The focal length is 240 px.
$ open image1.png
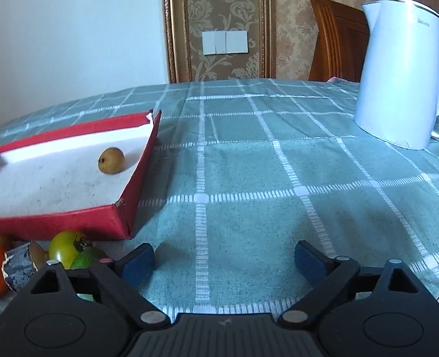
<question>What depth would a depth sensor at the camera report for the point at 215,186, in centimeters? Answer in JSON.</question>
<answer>{"answer_cm": 22.3}</answer>
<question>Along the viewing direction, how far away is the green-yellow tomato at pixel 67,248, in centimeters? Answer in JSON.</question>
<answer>{"answer_cm": 12.9}</answer>
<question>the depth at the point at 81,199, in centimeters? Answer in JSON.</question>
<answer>{"answer_cm": 21.4}</answer>
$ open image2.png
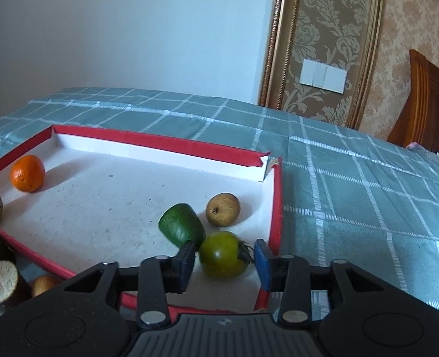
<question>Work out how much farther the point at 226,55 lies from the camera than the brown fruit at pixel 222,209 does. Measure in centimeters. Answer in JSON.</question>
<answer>{"answer_cm": 57.3}</answer>
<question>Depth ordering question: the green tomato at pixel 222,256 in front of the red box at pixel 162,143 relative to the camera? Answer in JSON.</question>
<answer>{"answer": true}</answer>
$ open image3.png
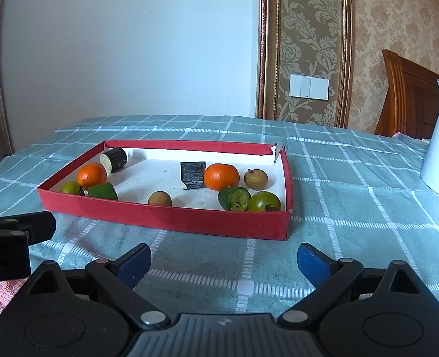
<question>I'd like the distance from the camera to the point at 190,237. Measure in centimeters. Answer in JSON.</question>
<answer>{"answer_cm": 23.5}</answer>
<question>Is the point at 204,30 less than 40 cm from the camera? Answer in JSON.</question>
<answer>{"answer": false}</answer>
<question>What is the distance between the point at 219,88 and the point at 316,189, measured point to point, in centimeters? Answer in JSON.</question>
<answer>{"answer_cm": 73.2}</answer>
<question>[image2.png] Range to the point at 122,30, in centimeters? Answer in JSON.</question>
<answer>{"answer_cm": 69.8}</answer>
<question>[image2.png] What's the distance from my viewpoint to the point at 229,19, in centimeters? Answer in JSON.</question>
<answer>{"answer_cm": 69.8}</answer>
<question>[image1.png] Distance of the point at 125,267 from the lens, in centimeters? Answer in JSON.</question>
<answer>{"answer_cm": 9.7}</answer>
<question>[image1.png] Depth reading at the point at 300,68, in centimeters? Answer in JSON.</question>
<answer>{"answer_cm": 99.0}</answer>
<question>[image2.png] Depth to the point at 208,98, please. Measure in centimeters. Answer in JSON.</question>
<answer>{"answer_cm": 57.4}</answer>
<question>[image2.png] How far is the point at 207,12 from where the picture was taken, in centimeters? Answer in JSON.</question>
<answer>{"answer_cm": 68.2}</answer>
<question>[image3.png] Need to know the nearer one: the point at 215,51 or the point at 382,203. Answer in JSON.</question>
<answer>{"answer": "point at 382,203"}</answer>
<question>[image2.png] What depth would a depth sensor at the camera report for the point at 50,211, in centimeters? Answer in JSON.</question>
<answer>{"answer_cm": 19.5}</answer>
